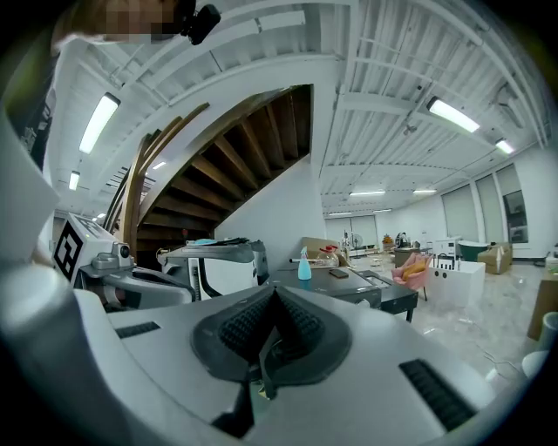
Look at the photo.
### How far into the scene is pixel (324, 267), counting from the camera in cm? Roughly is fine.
109 centimeters

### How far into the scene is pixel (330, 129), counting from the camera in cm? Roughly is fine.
148 centimeters

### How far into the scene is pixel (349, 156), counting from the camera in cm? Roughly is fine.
256 centimeters

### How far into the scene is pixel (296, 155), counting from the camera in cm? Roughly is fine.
212 centimeters

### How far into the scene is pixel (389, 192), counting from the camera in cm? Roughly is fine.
439 centimeters

